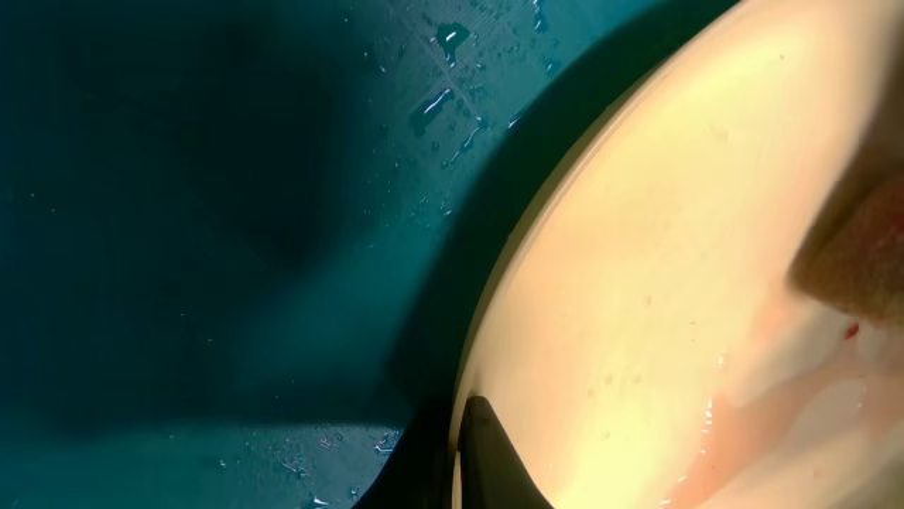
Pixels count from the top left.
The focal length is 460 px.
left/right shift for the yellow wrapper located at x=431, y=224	No yellow wrapper in this image
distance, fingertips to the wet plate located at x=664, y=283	5.5 cm
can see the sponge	True
